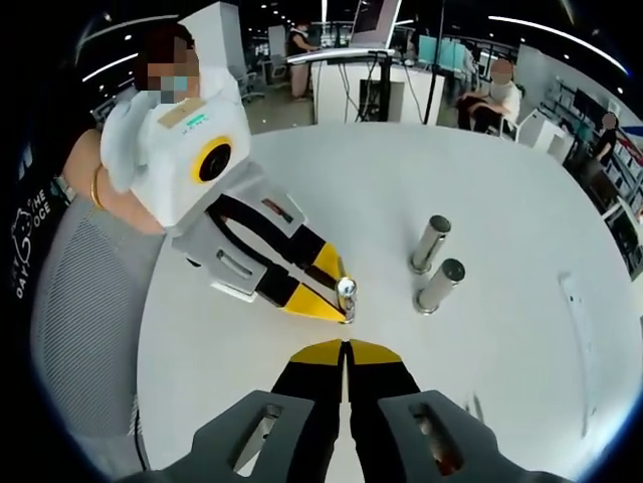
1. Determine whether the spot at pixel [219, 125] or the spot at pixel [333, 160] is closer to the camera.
That would be the spot at pixel [219, 125].
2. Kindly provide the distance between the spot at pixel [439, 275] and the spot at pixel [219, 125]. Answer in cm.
That's roughly 16 centimeters.
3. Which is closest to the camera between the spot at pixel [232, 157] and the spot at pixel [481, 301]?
The spot at pixel [232, 157] is nearer.
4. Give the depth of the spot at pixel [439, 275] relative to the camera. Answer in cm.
Depth: 14 centimeters.
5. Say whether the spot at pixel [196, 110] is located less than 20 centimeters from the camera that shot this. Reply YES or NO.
YES
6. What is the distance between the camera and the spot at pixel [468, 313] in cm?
It's 17 centimeters away.
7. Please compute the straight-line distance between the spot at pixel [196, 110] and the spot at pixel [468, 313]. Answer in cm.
That's roughly 26 centimeters.
